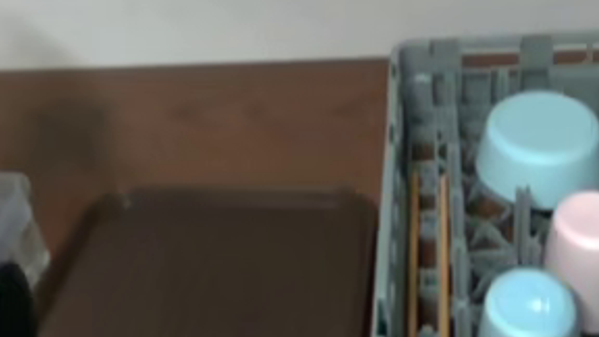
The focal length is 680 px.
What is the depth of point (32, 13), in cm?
89.6
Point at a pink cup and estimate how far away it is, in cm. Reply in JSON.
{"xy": [591, 261], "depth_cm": 46.4}
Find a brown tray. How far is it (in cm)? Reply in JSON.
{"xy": [202, 333], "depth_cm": 56.0}
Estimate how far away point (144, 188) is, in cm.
70.3
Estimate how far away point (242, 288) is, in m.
0.595
